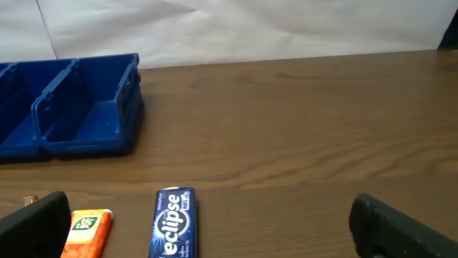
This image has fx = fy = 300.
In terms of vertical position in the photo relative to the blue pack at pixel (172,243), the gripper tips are further up.
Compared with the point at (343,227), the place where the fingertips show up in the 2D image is higher.
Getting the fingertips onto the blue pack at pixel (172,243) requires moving 3.5 cm to the left, 14.7 cm down and 8.8 cm forward.
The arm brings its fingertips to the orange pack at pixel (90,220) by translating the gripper 11.8 cm to the left, 15.7 cm down and 11.8 cm forward.
